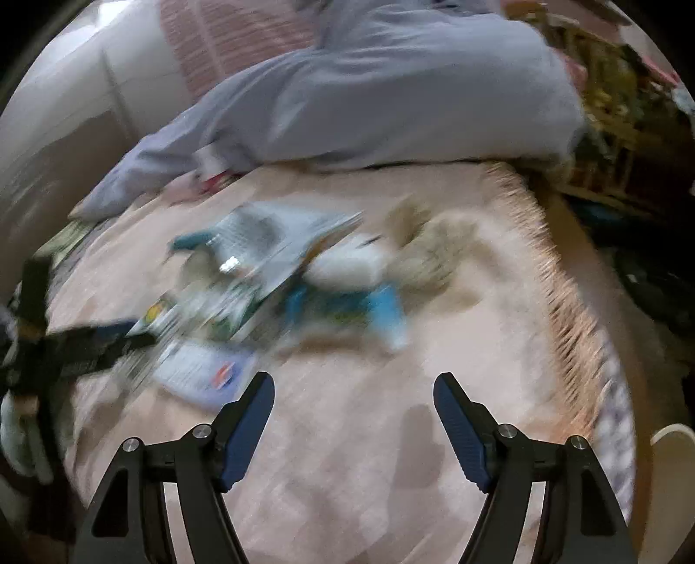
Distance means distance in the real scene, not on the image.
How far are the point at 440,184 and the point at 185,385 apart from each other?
28.9 cm

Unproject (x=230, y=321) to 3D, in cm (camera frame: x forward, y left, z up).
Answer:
(17.1, 8.1, -0.9)

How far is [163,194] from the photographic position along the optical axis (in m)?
0.465

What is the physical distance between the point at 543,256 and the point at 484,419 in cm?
15.1

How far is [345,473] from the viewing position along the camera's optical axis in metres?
0.116

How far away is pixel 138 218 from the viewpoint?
0.508 metres

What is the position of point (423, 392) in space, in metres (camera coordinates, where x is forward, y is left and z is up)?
(0.138, -0.041, -0.047)

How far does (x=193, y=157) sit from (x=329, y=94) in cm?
39.5

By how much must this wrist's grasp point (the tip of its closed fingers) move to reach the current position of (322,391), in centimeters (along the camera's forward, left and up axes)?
(2.8, 1.8, -1.5)

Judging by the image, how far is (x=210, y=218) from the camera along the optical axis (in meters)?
0.367

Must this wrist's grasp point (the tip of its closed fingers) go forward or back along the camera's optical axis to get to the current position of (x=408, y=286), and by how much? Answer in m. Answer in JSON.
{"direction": "forward", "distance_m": 0.041}

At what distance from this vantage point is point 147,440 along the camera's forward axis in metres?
0.156

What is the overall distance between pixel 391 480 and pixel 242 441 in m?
0.074

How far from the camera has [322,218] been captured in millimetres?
175

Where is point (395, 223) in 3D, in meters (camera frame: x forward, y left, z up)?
(0.177, -0.031, 0.058)

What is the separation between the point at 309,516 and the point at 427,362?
10.8 centimetres

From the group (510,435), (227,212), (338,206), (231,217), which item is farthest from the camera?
(227,212)

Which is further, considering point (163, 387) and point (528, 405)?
point (163, 387)

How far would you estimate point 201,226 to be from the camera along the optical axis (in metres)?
0.364

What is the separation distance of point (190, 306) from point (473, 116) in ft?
1.013

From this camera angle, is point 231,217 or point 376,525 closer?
point 376,525

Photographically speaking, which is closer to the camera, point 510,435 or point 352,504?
point 510,435

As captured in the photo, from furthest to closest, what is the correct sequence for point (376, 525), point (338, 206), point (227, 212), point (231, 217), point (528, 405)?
point (227, 212) > point (338, 206) > point (231, 217) > point (528, 405) > point (376, 525)

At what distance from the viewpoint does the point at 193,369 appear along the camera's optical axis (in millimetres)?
175

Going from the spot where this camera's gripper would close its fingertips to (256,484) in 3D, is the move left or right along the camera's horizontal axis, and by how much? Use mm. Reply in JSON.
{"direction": "left", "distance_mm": 54}

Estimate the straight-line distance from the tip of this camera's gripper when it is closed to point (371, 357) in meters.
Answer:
0.038

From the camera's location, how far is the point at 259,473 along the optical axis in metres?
0.127
